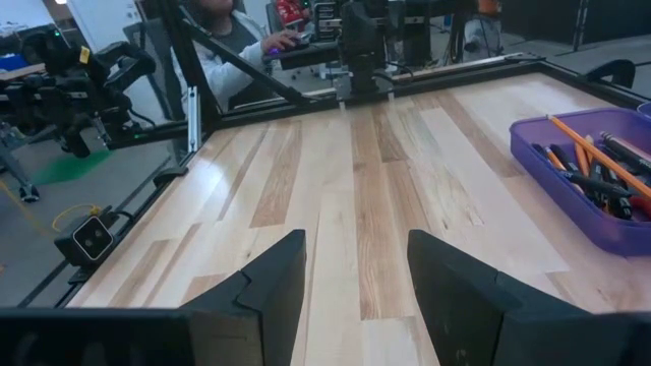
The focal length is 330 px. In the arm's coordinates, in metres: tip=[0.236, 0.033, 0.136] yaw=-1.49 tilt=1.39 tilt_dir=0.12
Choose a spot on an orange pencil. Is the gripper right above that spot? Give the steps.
Orange pencil: pixel (575, 136)
Where the gripper would land: below the image
Error right in the image ≈ 0.258 m
Error up in the image ≈ 0.270 m
Image right, in the arm's axes = (cos(yaw), sin(yaw)) = (cos(-1.49), sin(-1.49)) = (0.081, -0.997)
Image up, in the arm's axes = (-sin(yaw), cos(yaw)) = (0.997, 0.081)
Move = error right · image right + error up · image up = 0.258 · (0.081, -0.997) + 0.270 · (0.997, 0.081) = (0.290, -0.235) m
Goal = tip + move = (0.236, 0.033) + (0.290, -0.235) = (0.526, -0.202) m
Length of the move = √(0.290² + (-0.235)²) = 0.373 m
Lined up (within 0.02 m)? 0.373 ≥ 0.02, so no
